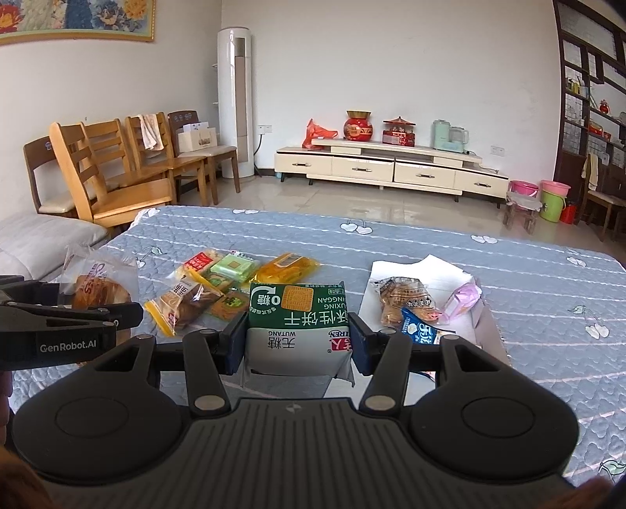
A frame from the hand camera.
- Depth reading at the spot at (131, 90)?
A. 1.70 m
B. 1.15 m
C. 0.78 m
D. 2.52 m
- A
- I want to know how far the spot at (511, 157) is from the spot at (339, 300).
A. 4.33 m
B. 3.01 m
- B
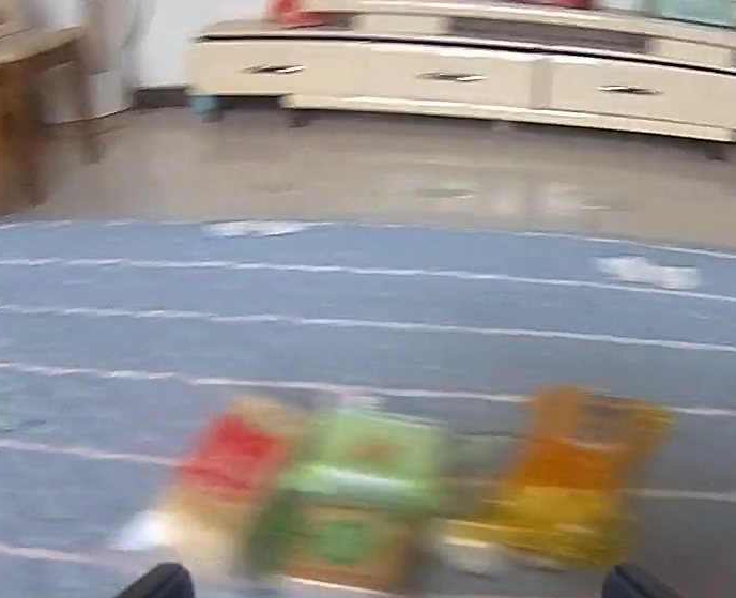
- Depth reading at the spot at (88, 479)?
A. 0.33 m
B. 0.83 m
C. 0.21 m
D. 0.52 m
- A
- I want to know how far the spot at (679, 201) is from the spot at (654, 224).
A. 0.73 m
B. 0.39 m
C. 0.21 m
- C
